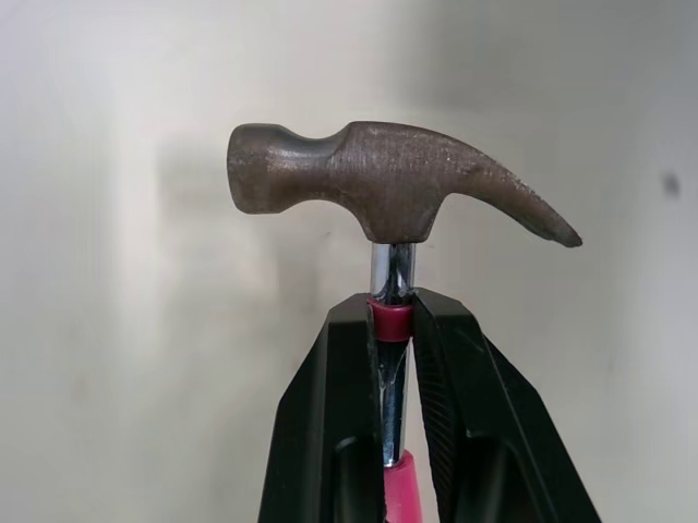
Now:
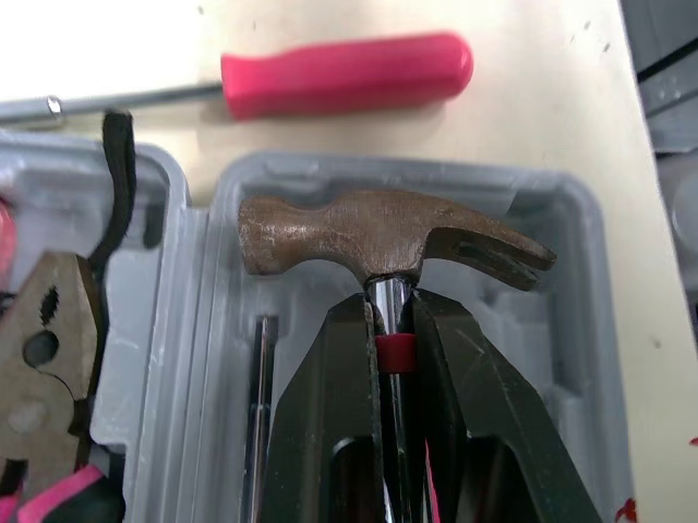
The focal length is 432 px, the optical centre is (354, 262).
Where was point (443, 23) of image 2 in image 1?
out of view
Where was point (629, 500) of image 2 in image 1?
out of view
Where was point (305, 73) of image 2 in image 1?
out of view
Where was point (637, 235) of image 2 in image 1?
out of view
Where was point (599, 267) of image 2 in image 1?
out of view
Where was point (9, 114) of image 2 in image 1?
out of view
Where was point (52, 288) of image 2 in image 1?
out of view
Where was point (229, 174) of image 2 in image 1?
out of view
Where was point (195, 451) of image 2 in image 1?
out of view
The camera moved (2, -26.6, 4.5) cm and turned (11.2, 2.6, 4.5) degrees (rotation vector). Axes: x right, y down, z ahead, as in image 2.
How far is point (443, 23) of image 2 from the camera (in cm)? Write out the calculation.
Match in image 1: out of view, so can't triangulate
Depth ≈ 17.4 cm
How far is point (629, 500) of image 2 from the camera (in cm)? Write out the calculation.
Match in image 1: out of view, so can't triangulate
Depth ≈ 11.8 cm
